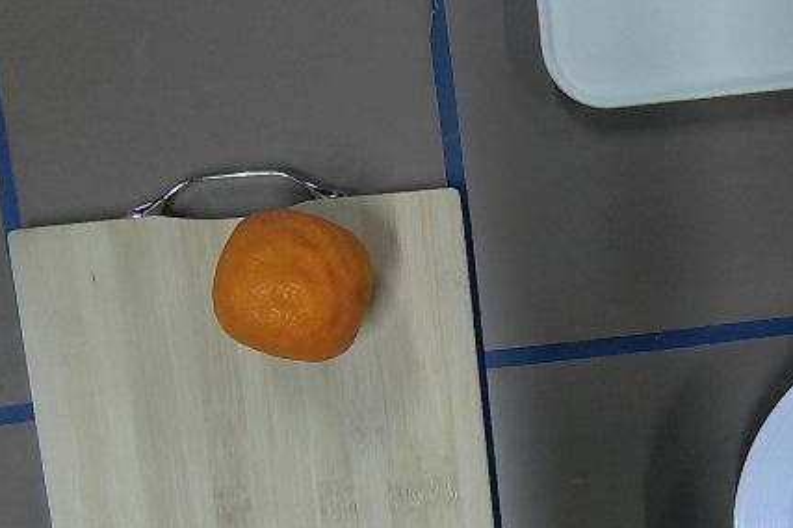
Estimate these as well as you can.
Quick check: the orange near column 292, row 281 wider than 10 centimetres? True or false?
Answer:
False.
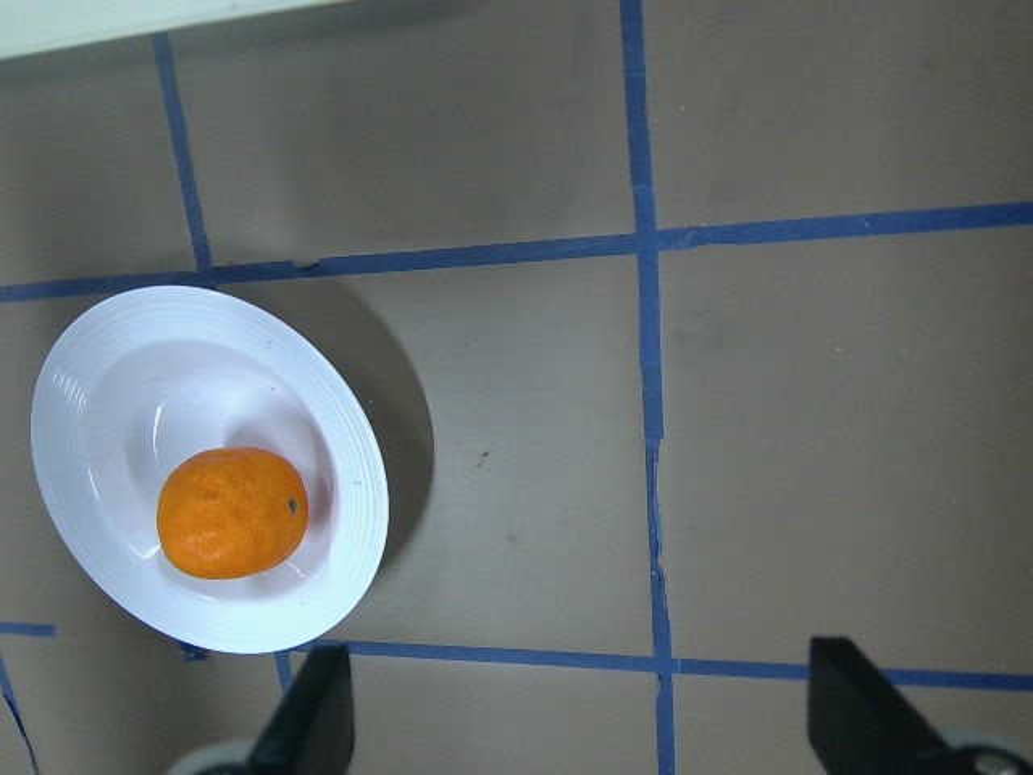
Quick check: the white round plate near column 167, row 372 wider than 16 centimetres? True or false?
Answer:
True.
